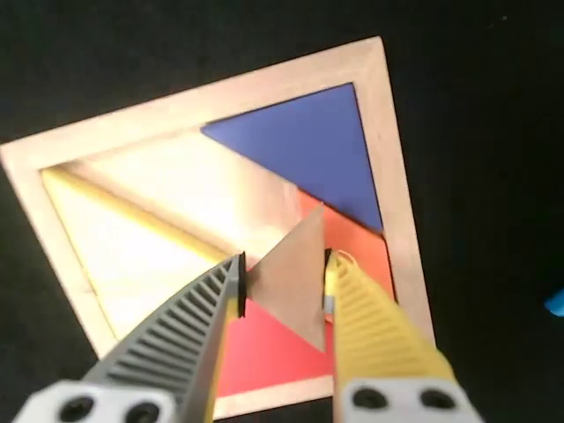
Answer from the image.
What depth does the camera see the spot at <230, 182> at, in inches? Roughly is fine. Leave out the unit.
5
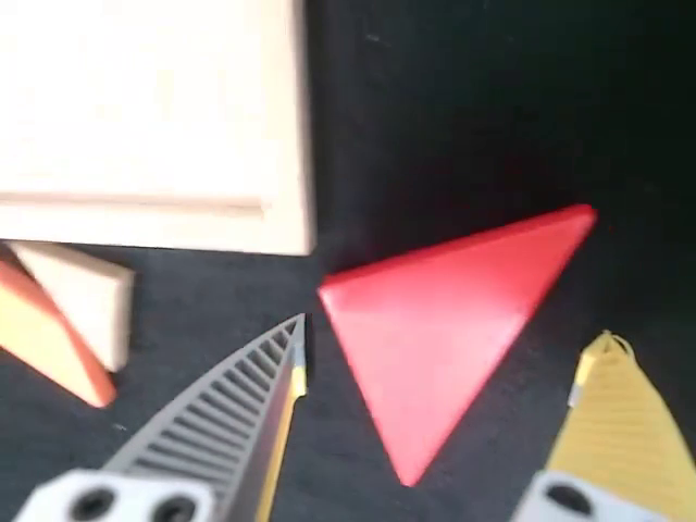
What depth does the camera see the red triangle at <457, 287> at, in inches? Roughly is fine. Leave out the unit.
5
